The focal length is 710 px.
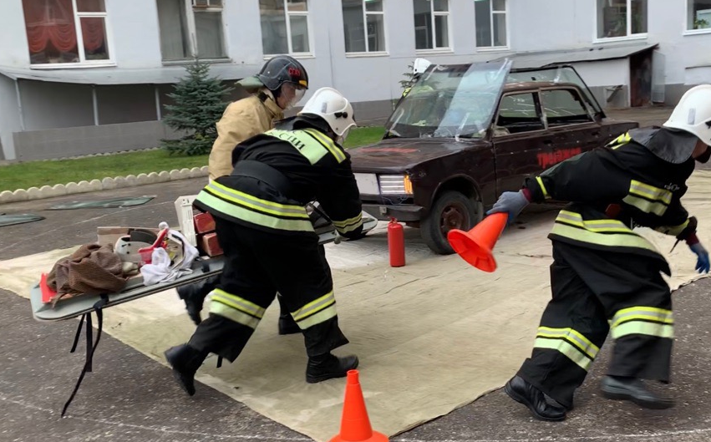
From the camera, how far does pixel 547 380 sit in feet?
11.4

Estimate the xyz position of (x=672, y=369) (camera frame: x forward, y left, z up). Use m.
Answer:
(4.10, -1.85, -0.87)

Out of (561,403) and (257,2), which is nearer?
(561,403)

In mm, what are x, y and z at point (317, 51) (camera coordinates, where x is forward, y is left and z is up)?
(20859, 1101, 4978)

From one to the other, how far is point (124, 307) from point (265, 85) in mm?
2305

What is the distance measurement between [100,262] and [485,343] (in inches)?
95.4

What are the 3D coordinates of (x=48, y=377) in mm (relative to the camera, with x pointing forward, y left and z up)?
(4591, 1962, -1000)

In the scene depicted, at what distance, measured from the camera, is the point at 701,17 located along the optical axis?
70.6 ft

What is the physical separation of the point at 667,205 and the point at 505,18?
79.5ft

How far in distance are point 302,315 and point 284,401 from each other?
49 centimetres

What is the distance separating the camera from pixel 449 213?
22.8 feet

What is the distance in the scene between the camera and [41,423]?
3951mm

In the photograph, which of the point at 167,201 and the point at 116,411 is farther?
the point at 167,201

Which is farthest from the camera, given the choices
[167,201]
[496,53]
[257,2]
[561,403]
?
[496,53]

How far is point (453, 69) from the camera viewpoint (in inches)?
319

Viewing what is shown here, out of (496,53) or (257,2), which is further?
(496,53)

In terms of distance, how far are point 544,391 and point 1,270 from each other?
229 inches

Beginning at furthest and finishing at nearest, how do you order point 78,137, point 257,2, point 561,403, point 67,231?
1. point 257,2
2. point 78,137
3. point 67,231
4. point 561,403

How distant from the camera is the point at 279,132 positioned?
4193 millimetres

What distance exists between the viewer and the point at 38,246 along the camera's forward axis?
8.33m

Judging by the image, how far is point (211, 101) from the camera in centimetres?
1606

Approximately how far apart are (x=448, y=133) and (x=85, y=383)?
4.48 metres

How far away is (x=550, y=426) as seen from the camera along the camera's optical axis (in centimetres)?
353
